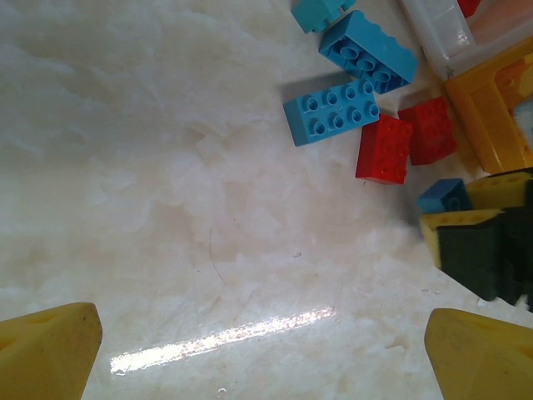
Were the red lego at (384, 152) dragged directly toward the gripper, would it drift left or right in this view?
Left
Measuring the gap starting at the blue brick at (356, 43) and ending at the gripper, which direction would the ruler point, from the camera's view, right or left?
Left
